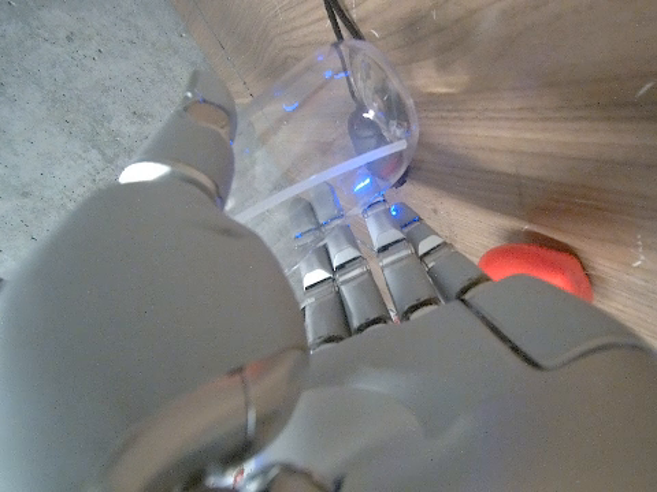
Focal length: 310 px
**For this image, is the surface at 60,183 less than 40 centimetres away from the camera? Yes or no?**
no

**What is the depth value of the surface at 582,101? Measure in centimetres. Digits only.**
10.7

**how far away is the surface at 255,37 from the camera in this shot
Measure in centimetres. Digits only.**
37.7

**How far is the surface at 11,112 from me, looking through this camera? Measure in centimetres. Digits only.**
67.3

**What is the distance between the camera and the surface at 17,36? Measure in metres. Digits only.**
0.646

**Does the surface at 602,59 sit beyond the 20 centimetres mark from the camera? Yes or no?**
no

